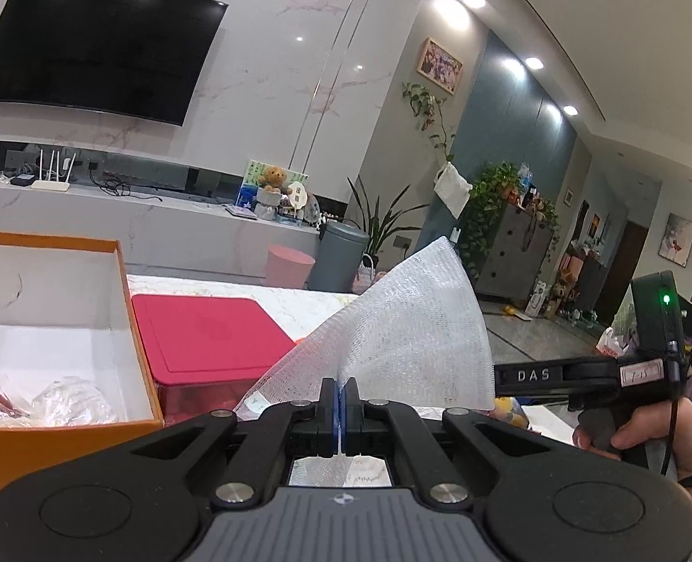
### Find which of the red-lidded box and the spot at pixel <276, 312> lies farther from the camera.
the spot at pixel <276, 312>

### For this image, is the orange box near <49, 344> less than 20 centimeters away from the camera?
no

